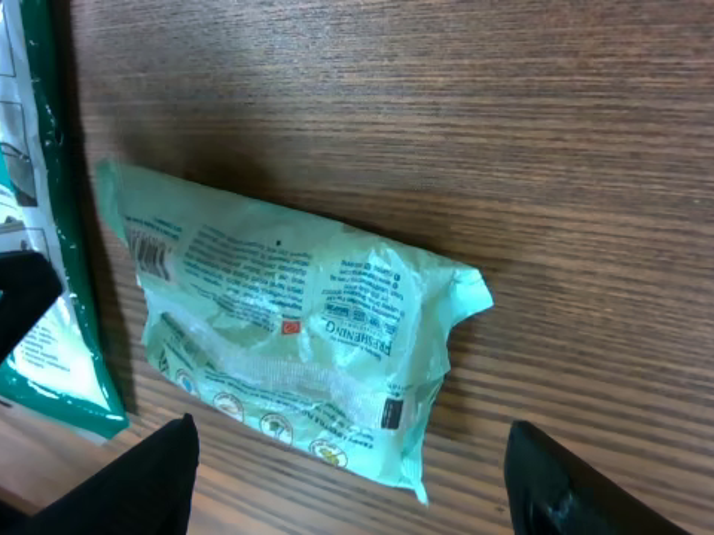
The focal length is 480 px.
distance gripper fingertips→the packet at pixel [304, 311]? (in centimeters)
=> 4.4
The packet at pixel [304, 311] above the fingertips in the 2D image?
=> yes
